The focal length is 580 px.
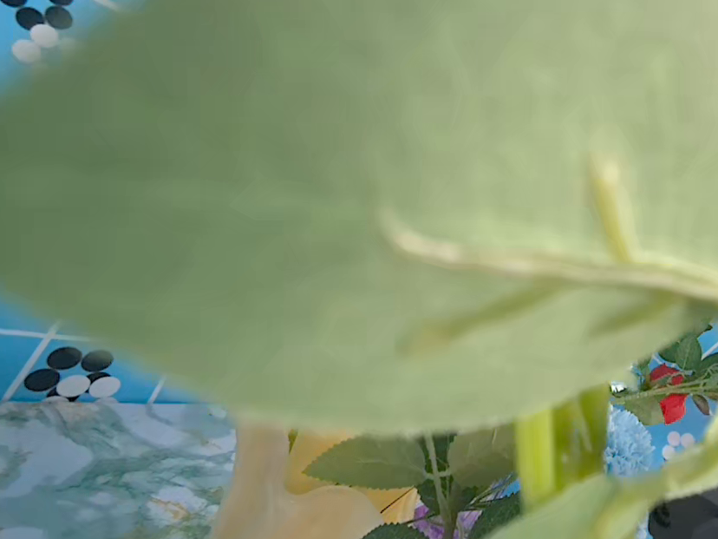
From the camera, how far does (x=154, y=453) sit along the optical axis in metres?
0.677

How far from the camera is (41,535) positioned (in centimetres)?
54.8

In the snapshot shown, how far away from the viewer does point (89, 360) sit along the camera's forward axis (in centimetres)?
67.7

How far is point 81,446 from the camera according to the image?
2.111 feet

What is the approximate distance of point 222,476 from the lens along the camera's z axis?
688mm

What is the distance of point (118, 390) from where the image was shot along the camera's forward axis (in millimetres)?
709
